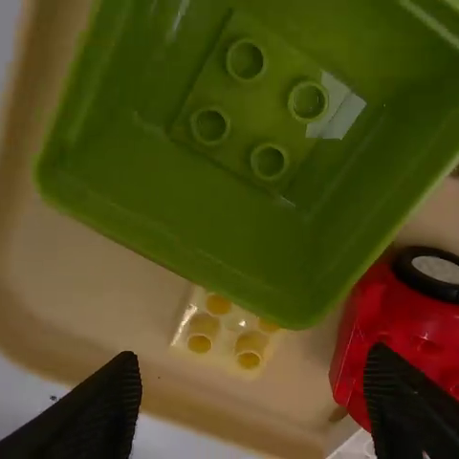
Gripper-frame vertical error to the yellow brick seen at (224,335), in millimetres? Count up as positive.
-21
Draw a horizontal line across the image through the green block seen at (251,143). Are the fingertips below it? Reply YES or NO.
YES
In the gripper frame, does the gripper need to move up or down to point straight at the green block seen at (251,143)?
up
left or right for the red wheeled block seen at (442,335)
right
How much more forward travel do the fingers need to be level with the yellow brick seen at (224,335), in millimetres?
36
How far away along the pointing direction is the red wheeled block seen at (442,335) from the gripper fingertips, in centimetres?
1.9
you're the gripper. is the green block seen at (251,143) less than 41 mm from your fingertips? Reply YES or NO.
NO
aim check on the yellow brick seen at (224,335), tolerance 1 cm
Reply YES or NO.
NO
